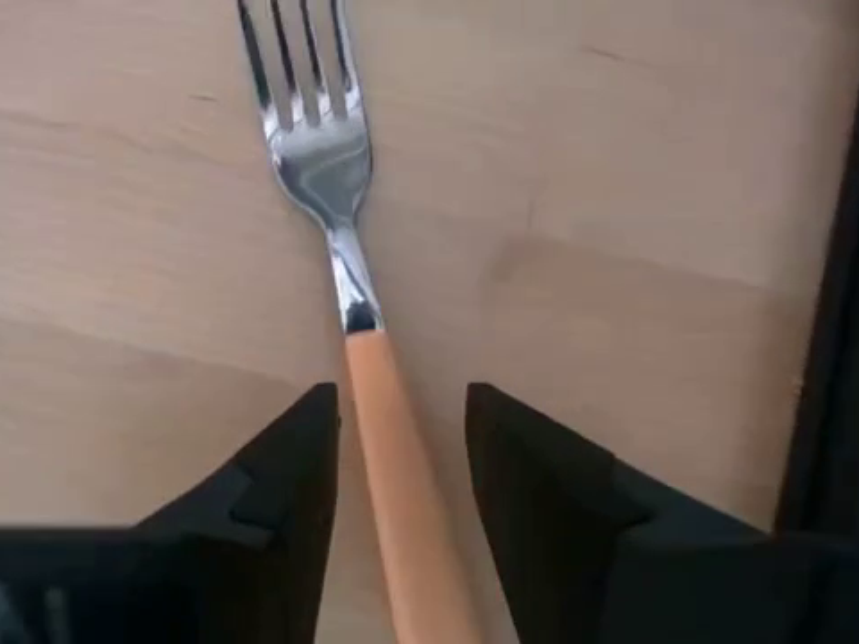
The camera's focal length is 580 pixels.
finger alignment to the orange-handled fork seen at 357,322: 9 millimeters to the left and 10 millimeters up.
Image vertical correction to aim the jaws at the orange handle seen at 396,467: Down.
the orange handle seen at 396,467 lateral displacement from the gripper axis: 1 millimeter to the left.
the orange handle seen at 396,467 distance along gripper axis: 10 millimeters.
